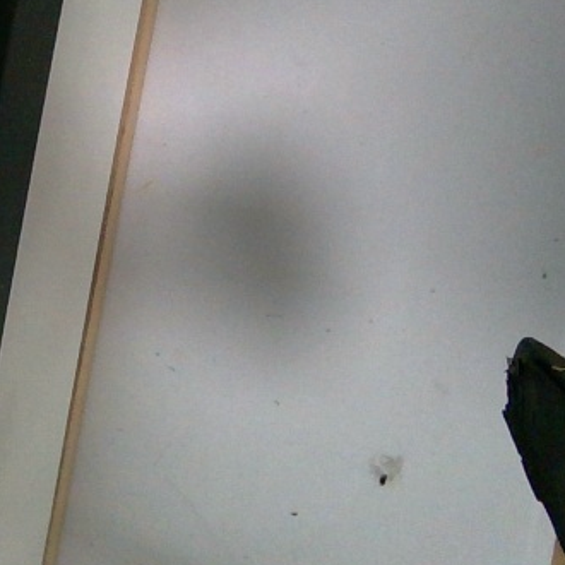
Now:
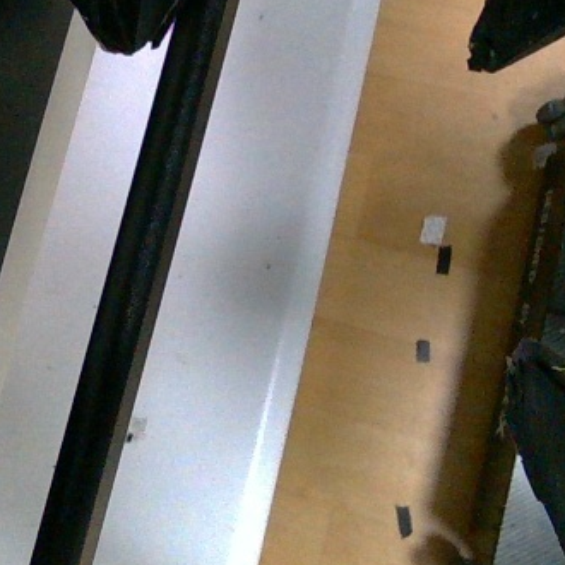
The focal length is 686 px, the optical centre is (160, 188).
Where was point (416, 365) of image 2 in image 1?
hidden
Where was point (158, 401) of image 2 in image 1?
[414, 435]
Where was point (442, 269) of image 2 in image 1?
hidden
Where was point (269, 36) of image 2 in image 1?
out of view
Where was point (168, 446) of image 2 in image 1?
[431, 489]
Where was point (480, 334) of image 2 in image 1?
out of view
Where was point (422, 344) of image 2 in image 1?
hidden
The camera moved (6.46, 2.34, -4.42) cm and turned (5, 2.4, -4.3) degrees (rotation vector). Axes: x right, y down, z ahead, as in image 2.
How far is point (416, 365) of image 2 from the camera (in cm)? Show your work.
In image 1: hidden, so can't triangulate
Estimated depth ≈ 90.7 cm
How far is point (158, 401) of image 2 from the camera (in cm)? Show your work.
In image 1: (414, 435)
Lens distortion: small
With the camera's turn undone = (414, 435) rotated by (-5, -2.4, 4.3) degrees = (369, 519)
Shift in x = 369 - 158 = 211 px
Pixels from centre = 369 - 160 = 209 px
Depth = (focal length * move right - pixels from centre * move ahead) / shift = (686 * 6.46 - 209 * (-4.42)) / 211 = (4431.56 - (-923.78)) / 211 = 5355.34 / 211 = 25.4 cm
